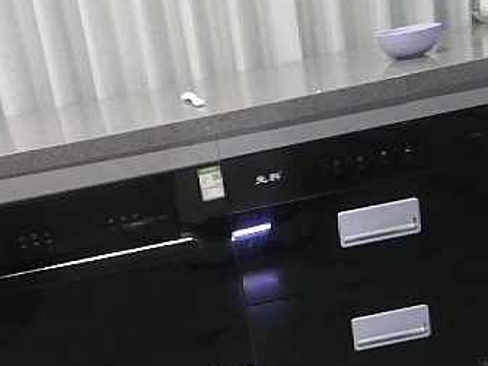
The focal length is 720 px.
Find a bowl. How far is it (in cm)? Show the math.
Position in the image: (410, 41)
Endpoints: (380, 46), (437, 37)
Size in the image = √((437 - 380)² + (46 - 37)²) = 58 px
Physical size ≈ 12.4 cm
Depth = focal length · physical size / size in the image = 720 · 12.4 / 58 = 153.9 cm
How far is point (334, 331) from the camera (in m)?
1.541
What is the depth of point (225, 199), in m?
1.429
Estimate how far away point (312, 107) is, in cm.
136.9
